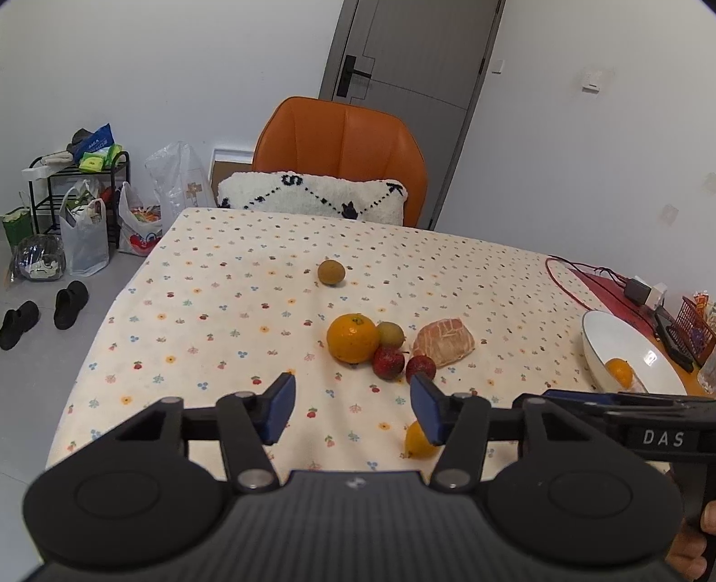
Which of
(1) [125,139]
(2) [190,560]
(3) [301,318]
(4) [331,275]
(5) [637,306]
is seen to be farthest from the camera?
(1) [125,139]

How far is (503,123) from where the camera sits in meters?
1.478

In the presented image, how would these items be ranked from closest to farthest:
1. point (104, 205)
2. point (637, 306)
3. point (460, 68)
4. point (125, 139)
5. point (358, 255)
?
point (358, 255) < point (637, 306) < point (104, 205) < point (125, 139) < point (460, 68)

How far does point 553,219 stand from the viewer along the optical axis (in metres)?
1.195

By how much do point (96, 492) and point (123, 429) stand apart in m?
0.029

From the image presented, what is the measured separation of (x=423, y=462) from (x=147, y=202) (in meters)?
1.970

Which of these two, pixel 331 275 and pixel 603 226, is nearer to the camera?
pixel 331 275

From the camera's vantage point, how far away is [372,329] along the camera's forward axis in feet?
0.836

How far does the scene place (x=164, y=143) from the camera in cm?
146.7

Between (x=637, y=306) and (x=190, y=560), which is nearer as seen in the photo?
(x=190, y=560)

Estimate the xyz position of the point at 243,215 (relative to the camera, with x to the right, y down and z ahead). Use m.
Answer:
(-0.158, -0.105, 0.440)

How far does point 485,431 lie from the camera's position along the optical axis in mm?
78

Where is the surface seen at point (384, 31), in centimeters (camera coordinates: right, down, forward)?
(14.1, -135.8, 137.4)

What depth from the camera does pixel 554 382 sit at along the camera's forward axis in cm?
29.5

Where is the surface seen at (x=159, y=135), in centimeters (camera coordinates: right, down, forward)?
(-105.5, -83.9, 143.2)

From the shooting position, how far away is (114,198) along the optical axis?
1.354 m

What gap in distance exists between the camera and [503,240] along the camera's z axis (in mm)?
1505

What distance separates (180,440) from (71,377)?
1.276 meters

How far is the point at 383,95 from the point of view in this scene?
1.594 m

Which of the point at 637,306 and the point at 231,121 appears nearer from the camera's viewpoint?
the point at 637,306

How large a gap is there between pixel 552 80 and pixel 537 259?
116.1 centimetres

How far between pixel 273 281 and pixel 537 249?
4.213 feet

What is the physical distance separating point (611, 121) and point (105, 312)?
2.159 meters
